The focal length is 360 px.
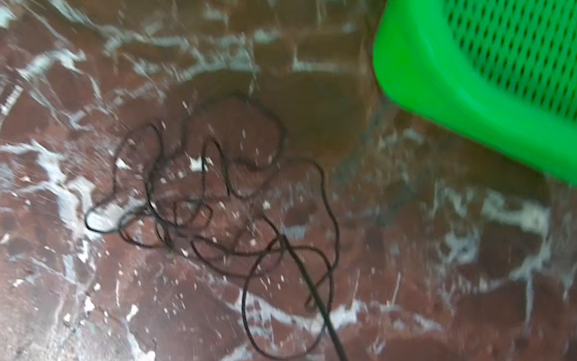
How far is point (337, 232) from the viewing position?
0.26 m

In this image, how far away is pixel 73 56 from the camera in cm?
20.9

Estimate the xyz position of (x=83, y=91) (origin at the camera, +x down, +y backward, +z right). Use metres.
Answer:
(-0.054, -0.209, -0.131)

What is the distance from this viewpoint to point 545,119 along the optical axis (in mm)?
182

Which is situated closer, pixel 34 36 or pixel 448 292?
pixel 34 36

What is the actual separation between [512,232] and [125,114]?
10.90 inches

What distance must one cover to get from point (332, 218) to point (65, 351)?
0.631 feet

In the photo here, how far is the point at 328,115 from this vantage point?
10.18 inches

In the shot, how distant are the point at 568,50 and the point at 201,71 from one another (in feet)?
0.84

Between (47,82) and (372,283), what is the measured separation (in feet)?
0.81

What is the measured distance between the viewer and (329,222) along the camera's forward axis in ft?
0.84

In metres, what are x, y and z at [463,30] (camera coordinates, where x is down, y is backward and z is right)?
(-0.094, -0.283, 0.111)

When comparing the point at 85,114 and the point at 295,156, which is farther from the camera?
the point at 295,156

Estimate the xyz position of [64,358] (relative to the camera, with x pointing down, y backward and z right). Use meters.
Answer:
(0.105, -0.197, -0.140)

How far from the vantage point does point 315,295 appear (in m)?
0.25

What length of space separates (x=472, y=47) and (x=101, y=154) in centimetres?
25.8

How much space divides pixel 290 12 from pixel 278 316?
19.0 centimetres

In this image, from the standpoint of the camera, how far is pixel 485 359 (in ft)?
0.93

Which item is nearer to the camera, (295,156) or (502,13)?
(295,156)

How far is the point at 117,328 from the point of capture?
20.8 cm

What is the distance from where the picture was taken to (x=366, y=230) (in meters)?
0.26
